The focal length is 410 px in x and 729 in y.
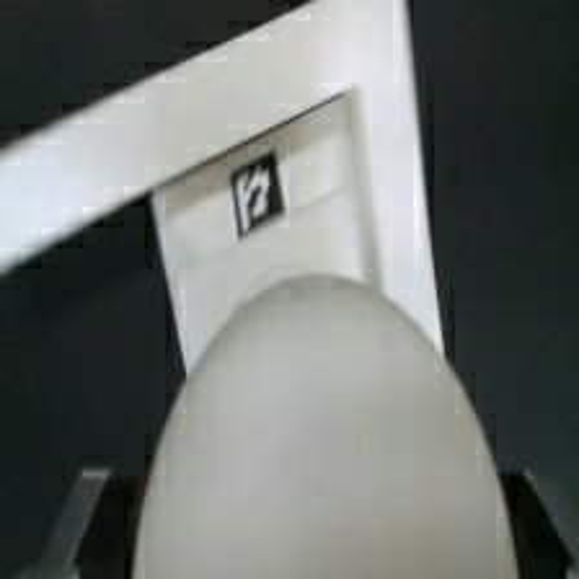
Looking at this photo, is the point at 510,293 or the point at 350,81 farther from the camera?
the point at 510,293

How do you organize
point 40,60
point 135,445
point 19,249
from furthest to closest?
point 135,445, point 40,60, point 19,249

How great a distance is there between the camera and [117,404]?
7.39 inches

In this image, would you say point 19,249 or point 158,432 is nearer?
point 19,249

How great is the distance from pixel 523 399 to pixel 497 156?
70 millimetres

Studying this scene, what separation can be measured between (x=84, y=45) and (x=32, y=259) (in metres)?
0.057

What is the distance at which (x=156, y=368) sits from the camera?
7.38 inches

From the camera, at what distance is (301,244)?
17.3cm

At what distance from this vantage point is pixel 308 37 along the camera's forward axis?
15.1cm

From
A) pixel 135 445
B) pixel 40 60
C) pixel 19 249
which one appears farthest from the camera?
pixel 135 445

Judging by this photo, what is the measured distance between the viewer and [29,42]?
0.169 m

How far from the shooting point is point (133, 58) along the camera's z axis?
17.3 cm

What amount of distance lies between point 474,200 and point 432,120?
0.029 metres

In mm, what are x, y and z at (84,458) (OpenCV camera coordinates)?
(-96, 45, 189)

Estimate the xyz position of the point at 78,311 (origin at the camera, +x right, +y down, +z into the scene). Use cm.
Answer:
(-9.5, 0.7, 18.2)

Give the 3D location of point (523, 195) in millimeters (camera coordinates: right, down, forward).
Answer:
(108, -24, 192)

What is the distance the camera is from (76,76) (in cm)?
17.2

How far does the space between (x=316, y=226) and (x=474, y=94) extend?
3.17 inches

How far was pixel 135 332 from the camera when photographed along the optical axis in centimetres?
18.5

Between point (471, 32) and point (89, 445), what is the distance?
0.203 meters

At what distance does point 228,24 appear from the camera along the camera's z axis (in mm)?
175
